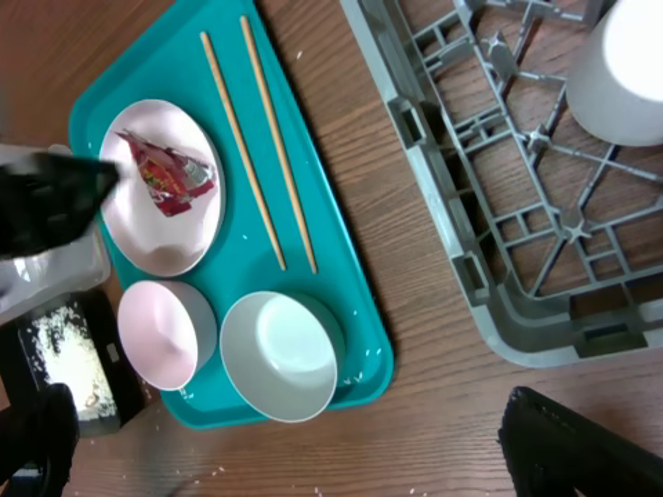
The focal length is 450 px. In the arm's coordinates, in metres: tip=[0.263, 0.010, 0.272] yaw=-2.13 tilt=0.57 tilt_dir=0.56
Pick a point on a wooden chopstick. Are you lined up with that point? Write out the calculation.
Wooden chopstick: at (243, 20)
Spot straight below the gripper: (451, 258)
Gap right in the image ≈ -0.209 m
Gap up in the image ≈ 0.176 m
Image right, in the arm's axes = (cos(yaw), sin(yaw)) = (cos(-2.13), sin(-2.13)) = (-0.531, -0.848)
Image up, in the arm's axes = (-sin(yaw), cos(yaw)) = (0.848, -0.531)
Move = gap right · image right + gap up · image up = -0.209 · (-0.531, -0.848) + 0.176 · (0.848, -0.531) = (0.260, 0.084) m
Target = tip + move = (0.263, 0.010) + (0.260, 0.084) = (0.523, 0.094) m
Length of the move = √(0.260² + 0.084²) = 0.273 m
Lined up (within 0.02 m)? 0.273 ≥ 0.02, so no
